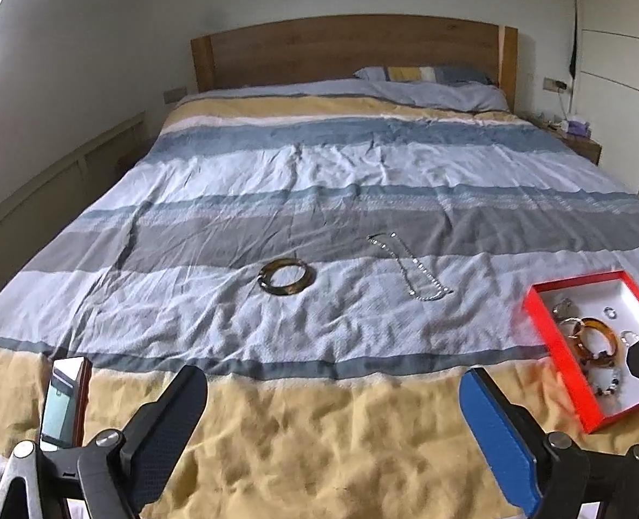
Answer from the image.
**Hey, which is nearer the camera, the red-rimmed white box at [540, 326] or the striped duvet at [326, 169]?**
red-rimmed white box

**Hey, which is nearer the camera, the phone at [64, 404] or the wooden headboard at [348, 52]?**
phone

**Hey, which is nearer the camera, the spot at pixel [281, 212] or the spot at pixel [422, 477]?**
spot at pixel [422, 477]

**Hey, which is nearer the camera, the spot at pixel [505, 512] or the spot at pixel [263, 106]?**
spot at pixel [505, 512]

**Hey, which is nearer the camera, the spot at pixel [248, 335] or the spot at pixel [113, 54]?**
spot at pixel [248, 335]

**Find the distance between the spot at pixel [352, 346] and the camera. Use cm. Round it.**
37

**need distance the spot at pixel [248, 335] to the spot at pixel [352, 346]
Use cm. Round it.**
13

